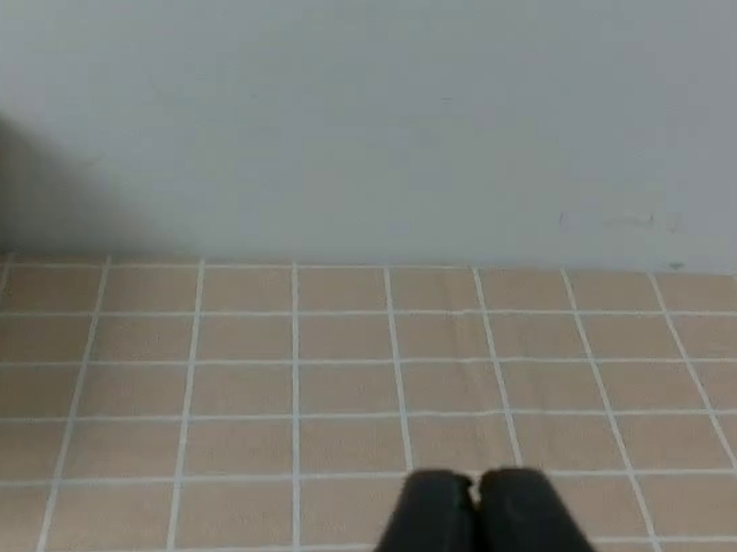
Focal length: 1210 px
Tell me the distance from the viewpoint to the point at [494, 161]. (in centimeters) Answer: I'd say 61.5 cm.
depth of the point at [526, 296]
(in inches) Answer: Approximately 24.5 in.
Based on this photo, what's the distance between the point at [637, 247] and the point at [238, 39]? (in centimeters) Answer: Best guess: 23.6 cm.
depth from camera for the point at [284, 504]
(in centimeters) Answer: I'd estimate 49.4 cm.
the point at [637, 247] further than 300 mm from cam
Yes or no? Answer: yes
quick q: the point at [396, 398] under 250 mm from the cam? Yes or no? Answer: no
